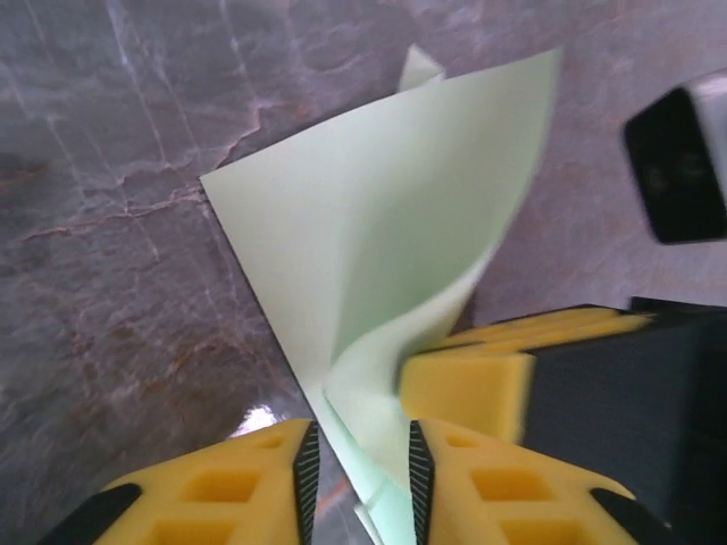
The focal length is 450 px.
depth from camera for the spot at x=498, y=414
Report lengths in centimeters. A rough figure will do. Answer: Roughly 10 centimeters.
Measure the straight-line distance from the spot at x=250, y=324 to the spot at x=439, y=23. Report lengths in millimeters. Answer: Roughly 100 millimeters.
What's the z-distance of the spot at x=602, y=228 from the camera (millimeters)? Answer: Roughly 223 millimeters.
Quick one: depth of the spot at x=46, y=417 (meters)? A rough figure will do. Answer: Roughly 0.07 meters.
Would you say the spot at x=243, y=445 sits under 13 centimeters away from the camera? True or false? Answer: True.
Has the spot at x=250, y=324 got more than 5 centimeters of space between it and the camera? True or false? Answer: True.
